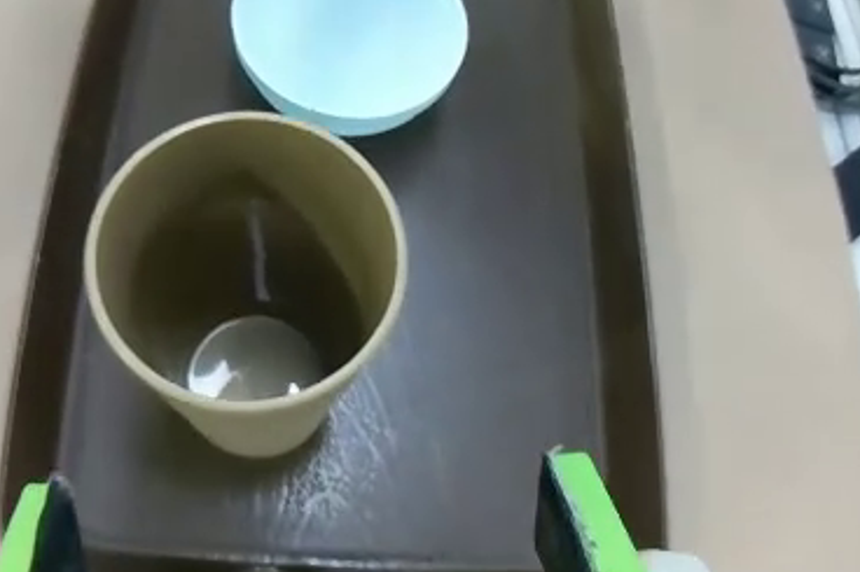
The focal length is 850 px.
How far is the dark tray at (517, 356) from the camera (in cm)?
40.2
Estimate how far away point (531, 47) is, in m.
0.473
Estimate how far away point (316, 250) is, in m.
0.305
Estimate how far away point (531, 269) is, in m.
0.415
